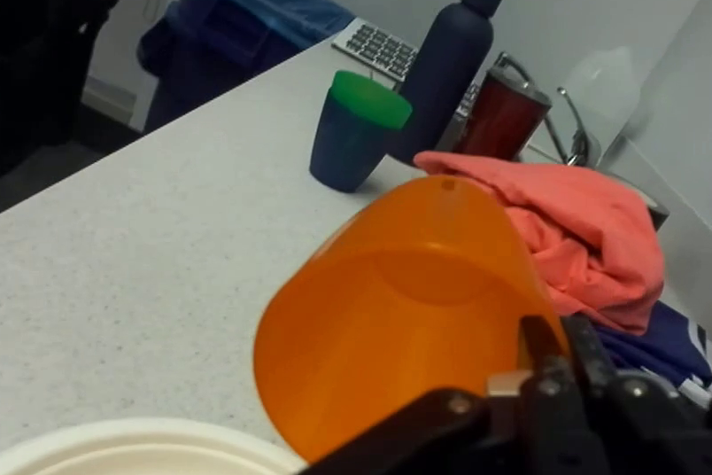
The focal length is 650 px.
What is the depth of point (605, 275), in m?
0.632
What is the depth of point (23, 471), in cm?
21.7
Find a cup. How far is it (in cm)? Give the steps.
Position in the image: (365, 114)
Opposite edges: (320, 118), (386, 151)
Apparent size = √((386 - 320)² + (151 - 118)²) = 74 px
Real size ≈ 6.7 cm
Distance = focal length × real size / apparent size = 650 × 6.7 / 74 = 58.9 cm
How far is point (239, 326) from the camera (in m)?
0.370
